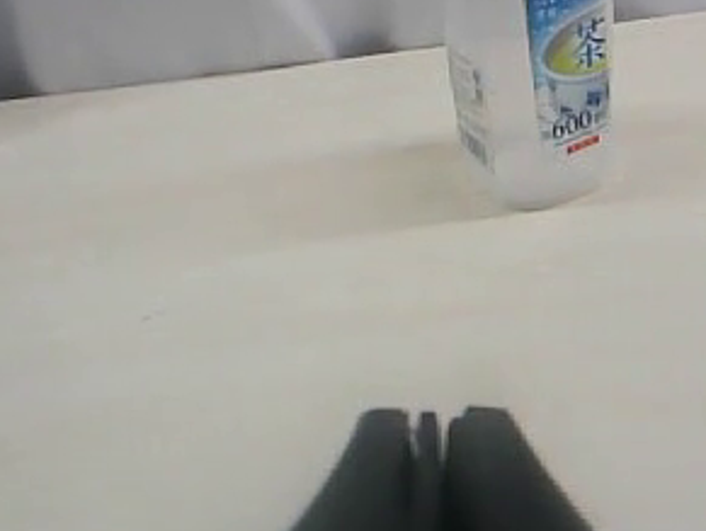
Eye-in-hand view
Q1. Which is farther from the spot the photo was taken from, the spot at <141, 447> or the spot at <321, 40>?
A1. The spot at <321, 40>.

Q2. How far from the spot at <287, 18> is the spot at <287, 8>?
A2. Around 0.6 centimetres.

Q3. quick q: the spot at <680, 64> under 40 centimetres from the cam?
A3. No.

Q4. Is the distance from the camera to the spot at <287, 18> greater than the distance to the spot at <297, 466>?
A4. Yes.

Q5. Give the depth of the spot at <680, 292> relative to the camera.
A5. Around 45.4 centimetres.

